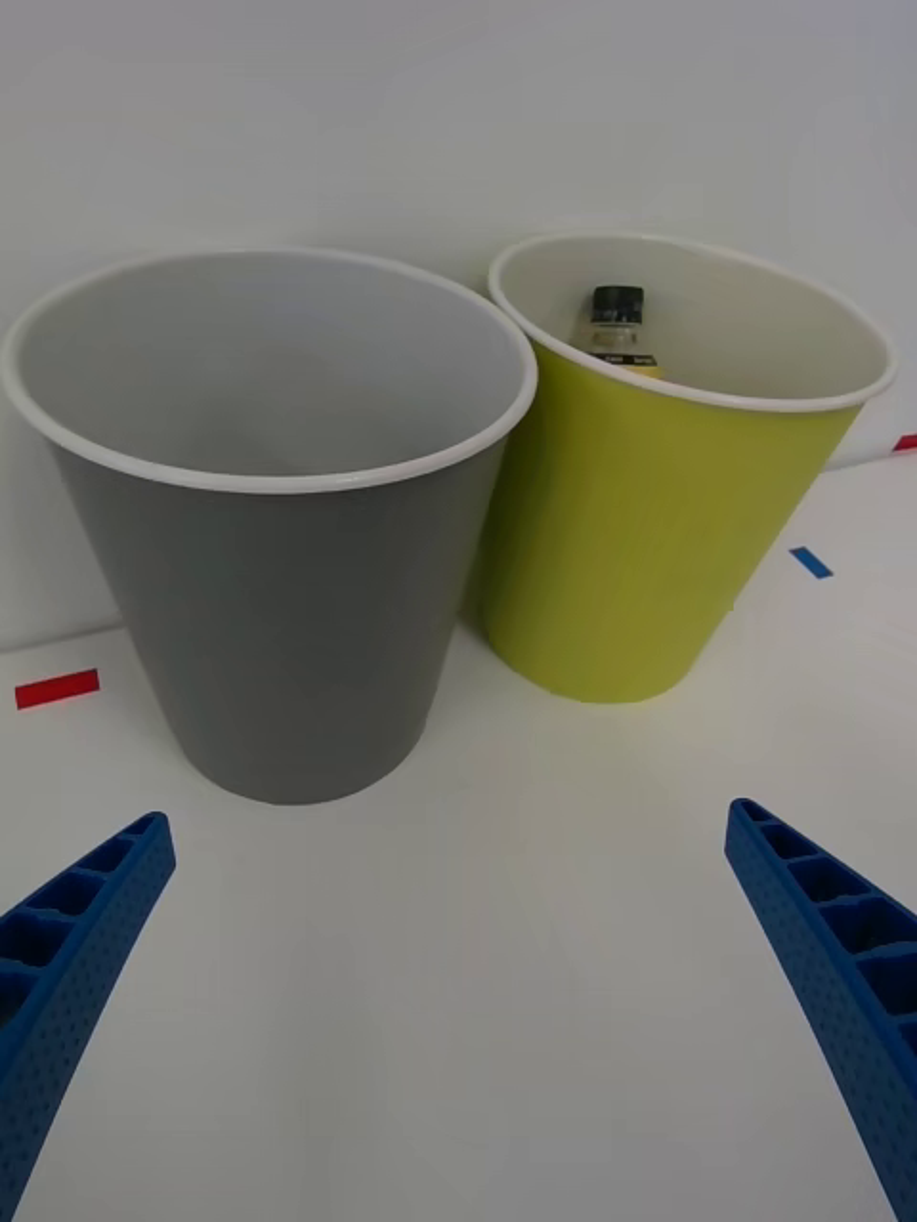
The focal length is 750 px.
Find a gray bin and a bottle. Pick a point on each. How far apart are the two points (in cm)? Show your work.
Gray bin: pixel (291, 510), depth ≈ 24.1 cm
Bottle: pixel (612, 325), depth ≈ 45.0 cm
Gap in the image plane ≈ 20.3 cm
Depth gap = 45.0 - 24.1 = 20.9 cm
Total distance = sqrt(gap in the image plane^2 + depth gap^2) = sqrt(20.3^2 + 20.9^2) = 29.1 cm
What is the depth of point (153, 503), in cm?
24.5
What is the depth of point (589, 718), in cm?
47.3
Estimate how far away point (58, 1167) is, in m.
0.284
